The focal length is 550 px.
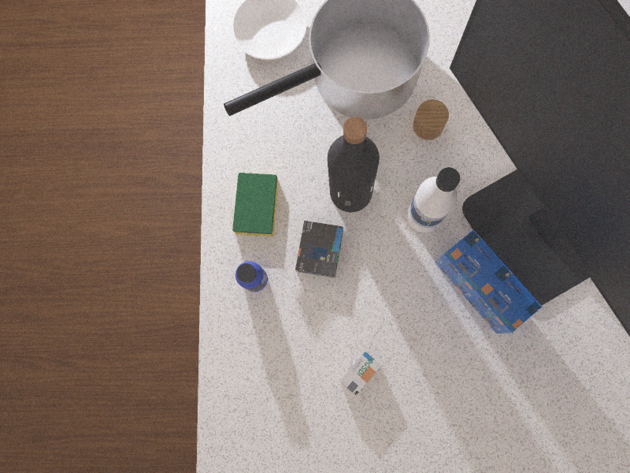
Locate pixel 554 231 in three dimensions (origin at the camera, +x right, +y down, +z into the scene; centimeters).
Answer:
(38.5, -0.8, 88.9)

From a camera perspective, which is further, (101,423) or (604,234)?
(101,423)

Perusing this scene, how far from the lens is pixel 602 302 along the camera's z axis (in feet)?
3.051

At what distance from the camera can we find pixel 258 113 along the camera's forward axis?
102.1 cm

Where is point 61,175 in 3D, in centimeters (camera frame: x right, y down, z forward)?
(-86.8, -20.9, 188.6)

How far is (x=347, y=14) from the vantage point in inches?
39.54

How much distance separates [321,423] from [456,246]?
366 mm

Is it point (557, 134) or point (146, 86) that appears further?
point (146, 86)

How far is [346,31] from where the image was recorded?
1.039 meters

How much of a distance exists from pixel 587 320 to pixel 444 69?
20.00 inches

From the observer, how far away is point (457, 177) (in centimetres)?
74.4

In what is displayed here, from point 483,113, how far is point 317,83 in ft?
0.968

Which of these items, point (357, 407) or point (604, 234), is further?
point (357, 407)

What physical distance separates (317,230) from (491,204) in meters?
0.305

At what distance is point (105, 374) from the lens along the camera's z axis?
175.5 cm

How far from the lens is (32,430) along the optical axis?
1.734 metres

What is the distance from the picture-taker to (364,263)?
961mm

